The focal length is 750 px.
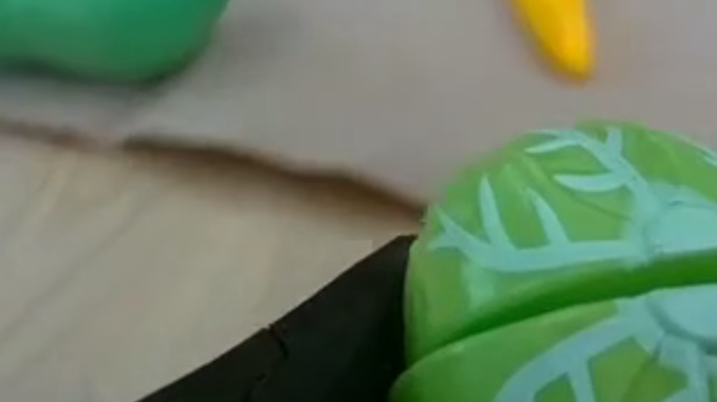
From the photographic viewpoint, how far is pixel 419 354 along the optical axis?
0.078 meters

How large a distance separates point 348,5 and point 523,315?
107 millimetres

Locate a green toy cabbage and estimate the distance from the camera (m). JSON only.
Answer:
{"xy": [614, 338], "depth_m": 0.065}

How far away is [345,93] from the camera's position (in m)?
0.146

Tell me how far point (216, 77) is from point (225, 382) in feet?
0.286

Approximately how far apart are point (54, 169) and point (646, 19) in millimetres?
124

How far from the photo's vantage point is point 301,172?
139 millimetres

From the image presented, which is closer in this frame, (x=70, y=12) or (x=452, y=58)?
(x=70, y=12)

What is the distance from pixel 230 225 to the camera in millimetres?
132

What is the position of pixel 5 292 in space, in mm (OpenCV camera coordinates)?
(-52, 13, 126)

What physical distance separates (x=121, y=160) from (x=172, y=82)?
1.7 cm

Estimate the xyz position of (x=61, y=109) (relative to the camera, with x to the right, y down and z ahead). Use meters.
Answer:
(-0.051, -0.016, 0.143)

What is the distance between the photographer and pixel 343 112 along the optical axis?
143 millimetres

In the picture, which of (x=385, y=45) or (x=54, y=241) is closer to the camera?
(x=54, y=241)

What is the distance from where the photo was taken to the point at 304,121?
14.1cm

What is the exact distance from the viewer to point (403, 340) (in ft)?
0.304

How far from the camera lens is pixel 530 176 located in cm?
8.0

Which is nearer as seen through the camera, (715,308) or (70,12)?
(715,308)
